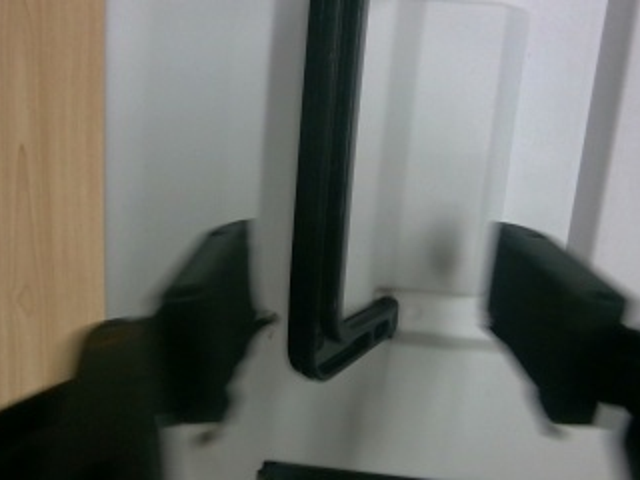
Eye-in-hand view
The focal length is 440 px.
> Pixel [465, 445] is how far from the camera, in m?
Approx. 0.134 meters.
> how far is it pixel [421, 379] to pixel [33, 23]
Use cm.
Approx. 30.2 centimeters.
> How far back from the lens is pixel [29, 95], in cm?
Approx. 27.4 centimeters.
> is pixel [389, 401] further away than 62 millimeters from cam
Yes.
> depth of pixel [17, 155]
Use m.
Approx. 0.281 meters.
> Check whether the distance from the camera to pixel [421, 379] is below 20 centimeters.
Yes.
